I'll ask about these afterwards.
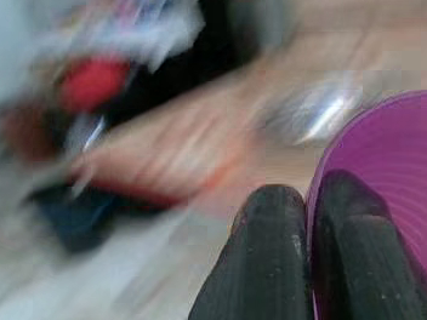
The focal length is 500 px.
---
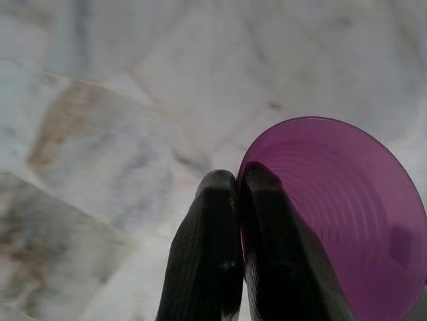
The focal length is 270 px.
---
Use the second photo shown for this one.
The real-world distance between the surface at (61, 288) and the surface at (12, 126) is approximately 0.523 m.
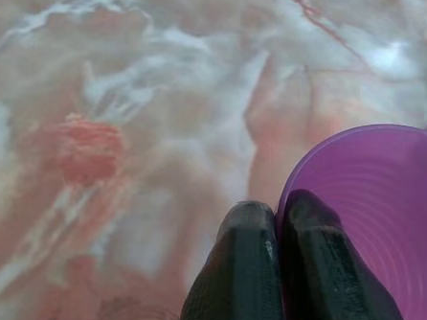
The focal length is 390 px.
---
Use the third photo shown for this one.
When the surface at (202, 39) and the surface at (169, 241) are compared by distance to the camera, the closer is the surface at (169, 241).
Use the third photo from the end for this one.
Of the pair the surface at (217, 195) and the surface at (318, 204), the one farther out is the surface at (217, 195).
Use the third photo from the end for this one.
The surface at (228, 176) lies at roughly 0.555 m from the camera.
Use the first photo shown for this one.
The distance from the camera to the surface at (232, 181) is 0.537 m.
